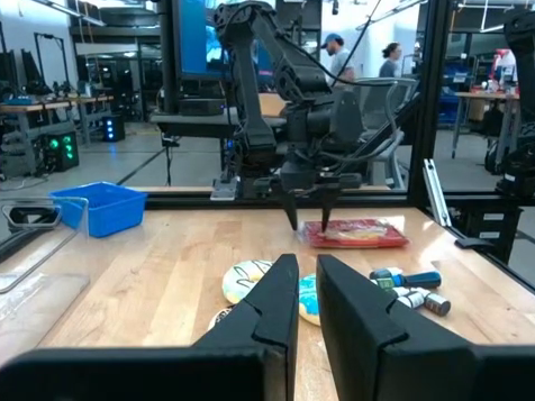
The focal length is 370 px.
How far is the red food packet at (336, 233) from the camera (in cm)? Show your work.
Actual span ≈ 16.3 cm
Edges: (301, 233), (400, 233)
Apparent span = 400 - 301 = 99 px
Depth = focal length * actual span / apparent span = 370 * 16.3 / 99 = 60.9 cm
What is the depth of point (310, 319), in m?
0.39
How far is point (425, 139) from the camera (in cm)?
72.9
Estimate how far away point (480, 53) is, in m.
4.63
